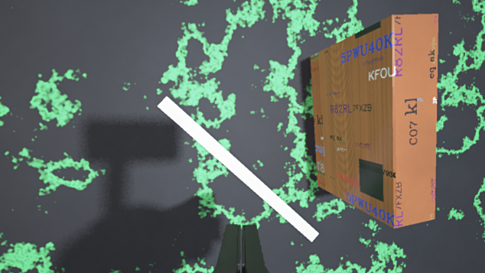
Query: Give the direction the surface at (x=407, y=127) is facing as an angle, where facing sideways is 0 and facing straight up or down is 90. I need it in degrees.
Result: 90
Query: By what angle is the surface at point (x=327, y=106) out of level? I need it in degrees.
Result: 90
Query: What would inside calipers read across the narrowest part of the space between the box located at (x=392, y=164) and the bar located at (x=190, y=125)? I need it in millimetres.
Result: 33
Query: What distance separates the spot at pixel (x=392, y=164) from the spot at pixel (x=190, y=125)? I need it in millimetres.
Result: 141
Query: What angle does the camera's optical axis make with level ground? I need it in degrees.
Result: 77
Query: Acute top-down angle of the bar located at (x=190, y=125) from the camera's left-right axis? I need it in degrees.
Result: 43
